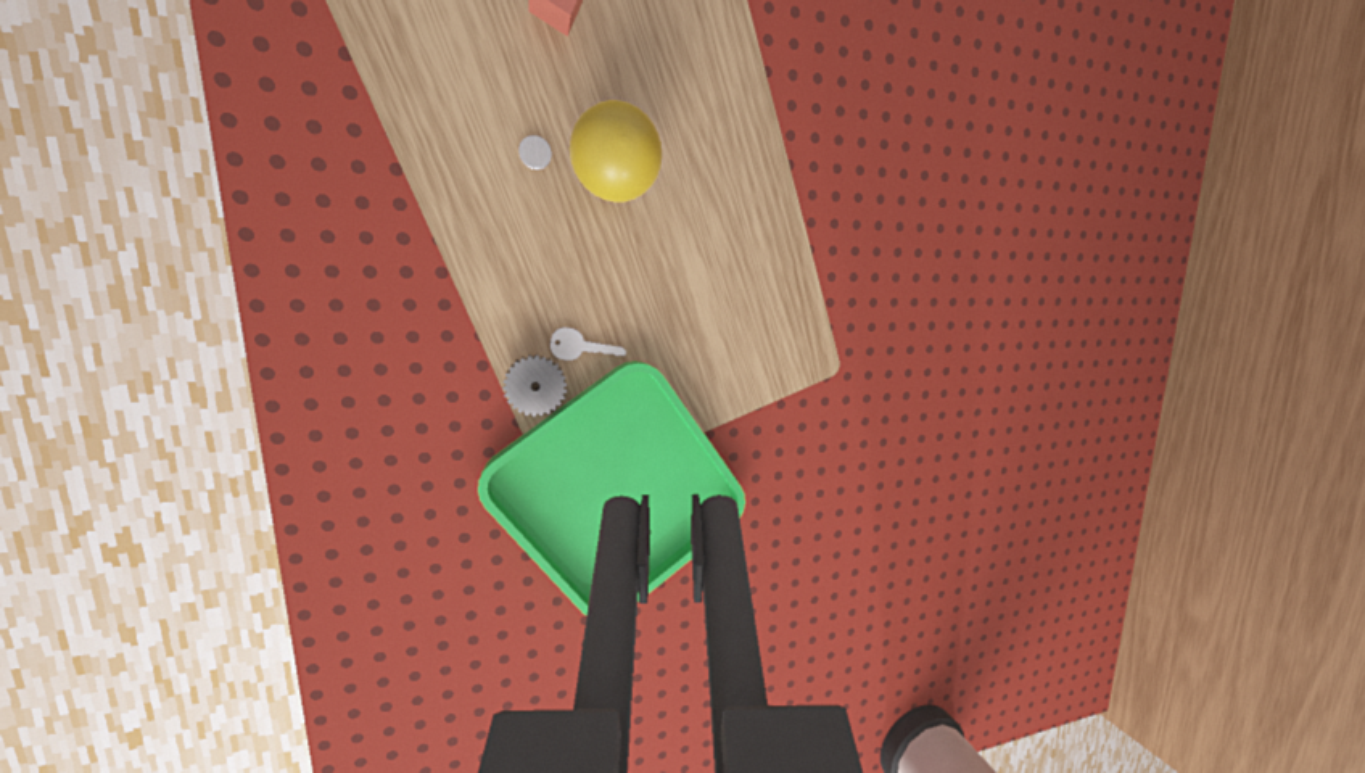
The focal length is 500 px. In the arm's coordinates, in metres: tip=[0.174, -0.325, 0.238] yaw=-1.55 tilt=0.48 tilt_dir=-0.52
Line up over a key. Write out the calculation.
Key: pixel (577, 345)
Where the gripper would land: (586, 378)
Offset right in the picture ≈ -0.006 m
Offset up in the picture ≈ 0.024 m
Picture right, in the arm's axes = (cos(yaw), sin(yaw)) = (cos(-1.55), sin(-1.55)) = (0.021, -1.000)
Picture up, in the arm's axes = (-sin(yaw), cos(yaw)) = (1.000, 0.021)
Move = offset right · picture right + offset up · picture up = -0.006 · (0.021, -1.000) + 0.024 · (1.000, 0.021) = (0.024, 0.007) m
Goal = tip + move = (0.174, -0.325) + (0.024, 0.007) = (0.198, -0.318) m
Length of the move = √(0.024² + 0.007²) = 0.025 m
Already lined up (within 0.02 m)? 0.025 ≥ 0.02, so no
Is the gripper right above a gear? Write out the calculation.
Gear: pixel (535, 393)
Where the gripper would land: (586, 378)
Offset right in the picture ≈ -0.036 m
Offset up in the picture ≈ -0.006 m
Picture right, in the arm's axes = (cos(yaw), sin(yaw)) = (cos(-1.55), sin(-1.55)) = (0.021, -1.000)
Picture up, in the arm's axes = (-sin(yaw), cos(yaw)) = (1.000, 0.021)
Move = offset right · picture right + offset up · picture up = -0.036 · (0.021, -1.000) + (-0.006) · (1.000, 0.021) = (-0.007, 0.036) m
Goal = tip + move = (0.174, -0.325) + (-0.007, 0.036) = (0.167, -0.289) m
Length of the move = √((-0.007)² + 0.036²) = 0.037 m
Lined up (within 0.02 m)? 0.037 ≥ 0.02, so no
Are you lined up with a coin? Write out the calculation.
Coin: pixel (535, 152)
Where the gripper would land: (586, 378)
Offset right in the picture ≈ -0.028 m
Offset up in the picture ≈ 0.148 m
Picture right, in the arm's axes = (cos(yaw), sin(yaw)) = (cos(-1.55), sin(-1.55)) = (0.021, -1.000)
Picture up, in the arm's axes = (-sin(yaw), cos(yaw)) = (1.000, 0.021)
Move = offset right · picture right + offset up · picture up = -0.028 · (0.021, -1.000) + 0.148 · (1.000, 0.021) = (0.147, 0.031) m
Goal = tip + move = (0.174, -0.325) + (0.147, 0.031) = (0.321, -0.294) m
Length of the move = √(0.147² + 0.031²) = 0.150 m
Lined up (within 0.02 m)? 0.150 ≥ 0.02, so no
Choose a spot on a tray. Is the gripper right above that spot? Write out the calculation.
Tray: pixel (602, 461)
Where the gripper would land: (586, 378)
Offset right in the picture ≈ 0.009 m
Offset up in the picture ≈ -0.062 m
Picture right, in the arm's axes = (cos(yaw), sin(yaw)) = (cos(-1.55), sin(-1.55)) = (0.021, -1.000)
Picture up, in the arm's axes = (-sin(yaw), cos(yaw)) = (1.000, 0.021)
Move = offset right · picture right + offset up · picture up = 0.009 · (0.021, -1.000) + (-0.062) · (1.000, 0.021) = (-0.062, -0.010) m
Goal = tip + move = (0.174, -0.325) + (-0.062, -0.010) = (0.112, -0.335) m
Length of the move = √((-0.062)² + (-0.010)²) = 0.063 m
Lined up (within 0.02 m)? 0.063 ≥ 0.02, so no
